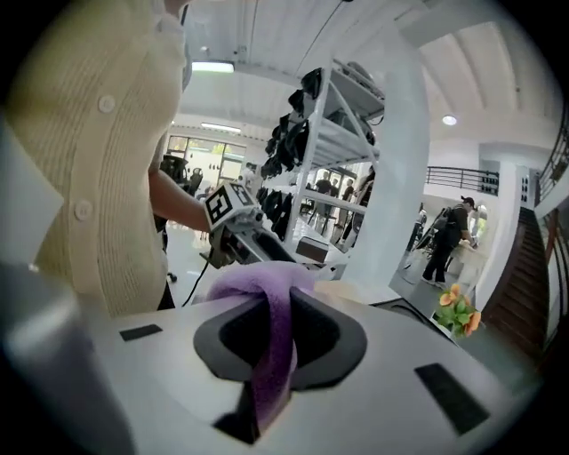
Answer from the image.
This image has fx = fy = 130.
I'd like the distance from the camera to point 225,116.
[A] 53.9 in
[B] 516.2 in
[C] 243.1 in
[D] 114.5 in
D
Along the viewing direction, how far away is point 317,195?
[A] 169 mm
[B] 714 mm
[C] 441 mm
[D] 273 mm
B
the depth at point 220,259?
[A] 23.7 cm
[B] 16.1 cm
A
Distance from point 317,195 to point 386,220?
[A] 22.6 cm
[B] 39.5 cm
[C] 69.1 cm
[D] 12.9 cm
B
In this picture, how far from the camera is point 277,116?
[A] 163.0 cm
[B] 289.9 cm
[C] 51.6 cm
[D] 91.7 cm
B
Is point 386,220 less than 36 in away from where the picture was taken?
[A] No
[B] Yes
B
